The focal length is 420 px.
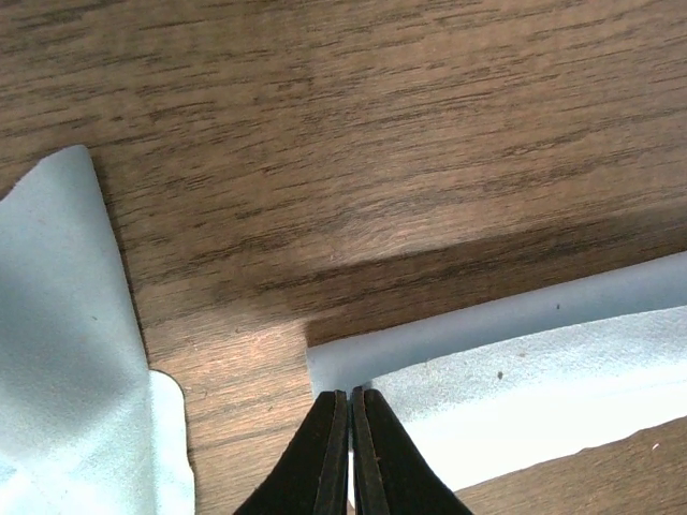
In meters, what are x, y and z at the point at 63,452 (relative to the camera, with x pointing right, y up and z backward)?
(-0.067, -0.045, -0.099)

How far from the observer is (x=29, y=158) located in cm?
9.5

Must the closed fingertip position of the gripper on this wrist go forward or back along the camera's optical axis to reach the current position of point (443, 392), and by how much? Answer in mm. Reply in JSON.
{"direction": "forward", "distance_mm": 21}

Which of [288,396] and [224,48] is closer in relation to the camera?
[224,48]

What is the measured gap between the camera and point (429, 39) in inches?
3.99

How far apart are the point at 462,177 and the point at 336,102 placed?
0.039m

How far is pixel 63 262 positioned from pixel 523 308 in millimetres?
120

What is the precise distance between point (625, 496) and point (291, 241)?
170 millimetres

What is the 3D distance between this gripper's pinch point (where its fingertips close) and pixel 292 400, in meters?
0.037

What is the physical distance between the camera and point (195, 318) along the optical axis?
11.4 centimetres

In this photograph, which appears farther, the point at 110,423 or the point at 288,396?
the point at 288,396

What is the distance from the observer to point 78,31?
89mm

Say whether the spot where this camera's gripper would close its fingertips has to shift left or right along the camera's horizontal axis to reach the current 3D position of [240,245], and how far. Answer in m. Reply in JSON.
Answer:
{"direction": "left", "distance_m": 0.028}

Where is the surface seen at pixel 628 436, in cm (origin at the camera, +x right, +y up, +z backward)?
(10.3, -6.4, -15.3)

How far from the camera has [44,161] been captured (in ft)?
0.282

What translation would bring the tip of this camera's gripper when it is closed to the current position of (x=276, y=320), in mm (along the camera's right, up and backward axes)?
(-21, 18, -23)

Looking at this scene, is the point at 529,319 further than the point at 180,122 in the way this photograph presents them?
Yes

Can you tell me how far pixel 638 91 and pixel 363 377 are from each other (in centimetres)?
10.8

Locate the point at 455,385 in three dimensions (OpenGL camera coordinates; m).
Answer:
(0.030, -0.035, -0.117)

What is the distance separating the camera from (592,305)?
0.123 metres

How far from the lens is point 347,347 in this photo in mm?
117

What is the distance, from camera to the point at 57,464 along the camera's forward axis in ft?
0.323

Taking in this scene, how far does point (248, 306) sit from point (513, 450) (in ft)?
0.335

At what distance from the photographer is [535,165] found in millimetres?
116

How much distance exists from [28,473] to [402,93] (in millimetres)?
127
